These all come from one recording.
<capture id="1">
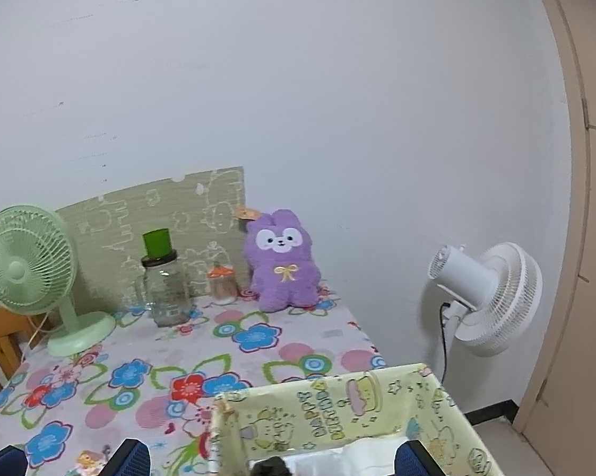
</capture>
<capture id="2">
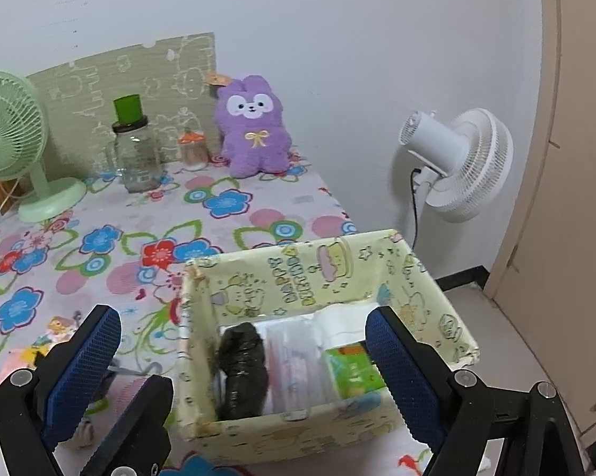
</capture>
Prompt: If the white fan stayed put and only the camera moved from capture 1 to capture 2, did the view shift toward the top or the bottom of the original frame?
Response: the bottom

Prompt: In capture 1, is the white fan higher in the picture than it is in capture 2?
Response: no

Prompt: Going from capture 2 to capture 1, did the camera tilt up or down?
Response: up

